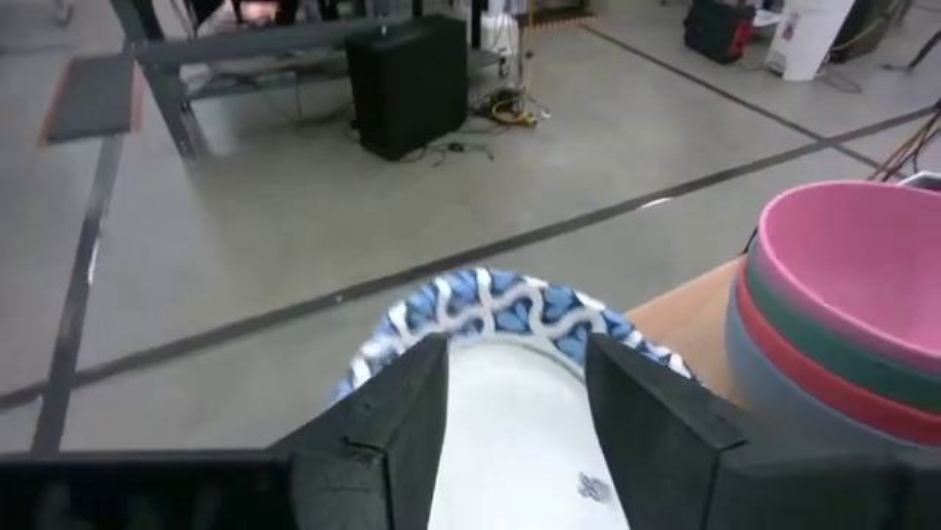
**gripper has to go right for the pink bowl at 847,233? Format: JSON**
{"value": true}

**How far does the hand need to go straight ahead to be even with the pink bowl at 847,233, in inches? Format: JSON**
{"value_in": 7.5}

